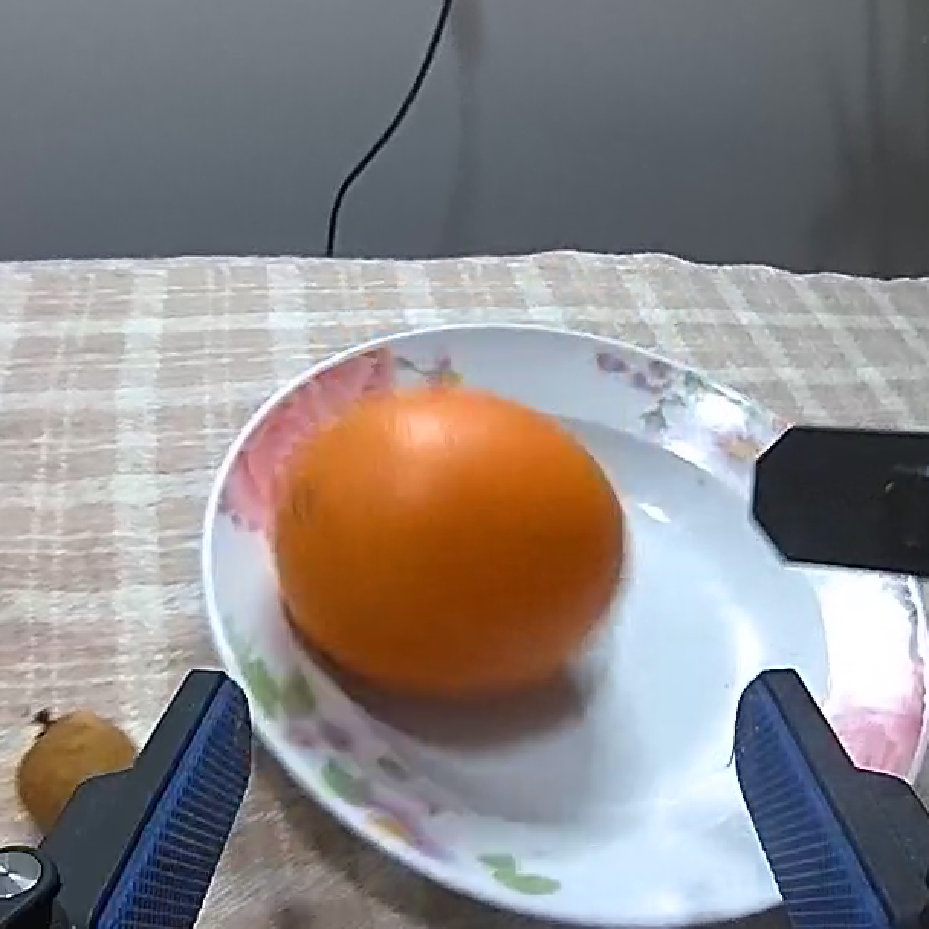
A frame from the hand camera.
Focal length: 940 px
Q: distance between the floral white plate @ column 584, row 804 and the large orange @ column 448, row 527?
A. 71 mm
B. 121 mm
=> A
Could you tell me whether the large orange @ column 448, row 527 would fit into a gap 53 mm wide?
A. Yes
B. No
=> B
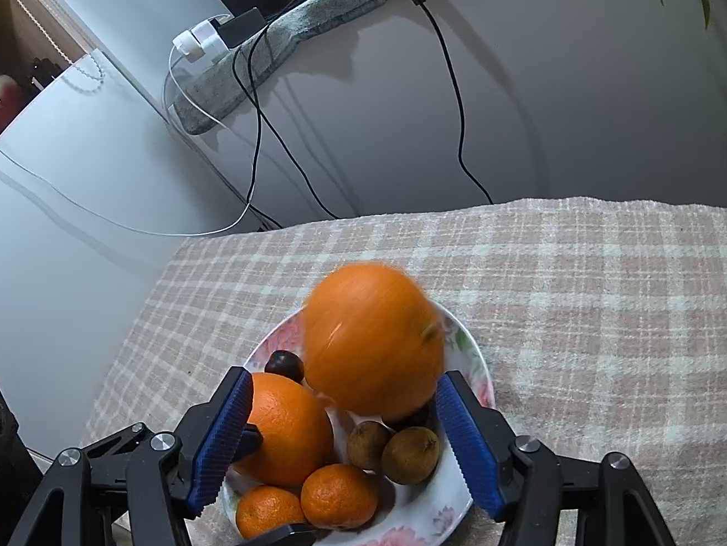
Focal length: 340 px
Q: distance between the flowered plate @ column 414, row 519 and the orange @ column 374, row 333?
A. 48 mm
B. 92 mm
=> B
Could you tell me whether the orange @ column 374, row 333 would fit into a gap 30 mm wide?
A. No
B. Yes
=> A
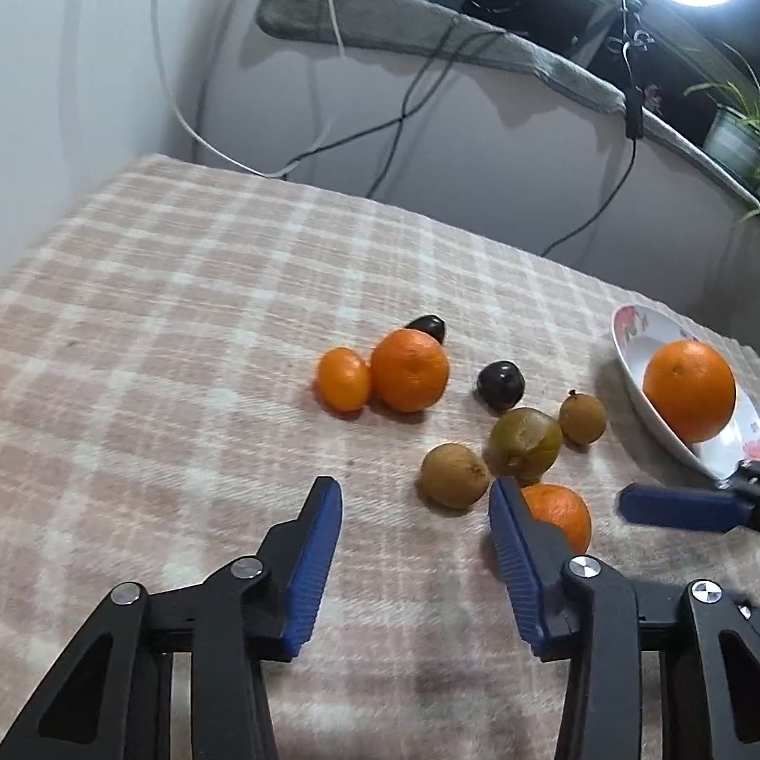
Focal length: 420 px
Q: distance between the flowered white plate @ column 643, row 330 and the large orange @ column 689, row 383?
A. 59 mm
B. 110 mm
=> B
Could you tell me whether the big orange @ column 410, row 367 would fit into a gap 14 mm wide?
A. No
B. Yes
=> A
